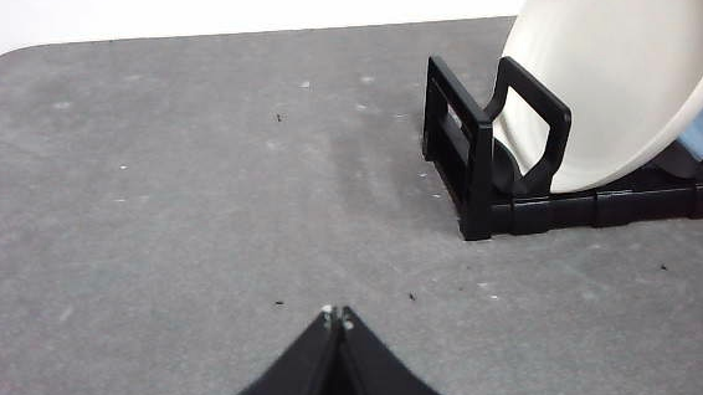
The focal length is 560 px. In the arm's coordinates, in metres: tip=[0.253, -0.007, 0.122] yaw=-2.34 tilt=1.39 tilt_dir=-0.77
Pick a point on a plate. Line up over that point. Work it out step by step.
Plate: at (619, 27)
Spot straight below the gripper: below the image
Offset right in the image: about 0.183 m
Offset up in the image: about 0.274 m
Image right, in the arm's axes = (cos(yaw), sin(yaw)) = (cos(-2.34), sin(-2.34)) = (-0.696, -0.718)
Image up, in the arm's axes = (-sin(yaw), cos(yaw)) = (0.718, -0.696)
Move = offset right * image right + offset up * image up = 0.183 * (-0.696, -0.718) + 0.274 * (0.718, -0.696) = (0.069, -0.322) m
Target = tip + move = (0.253, -0.007) + (0.069, -0.322) = (0.322, -0.329) m
Distance to move = sqrt(0.069^2 + (-0.322)^2) = 0.329 m
Lined up to begin with (within 0.02 m)? 0.329 >= 0.02, so no
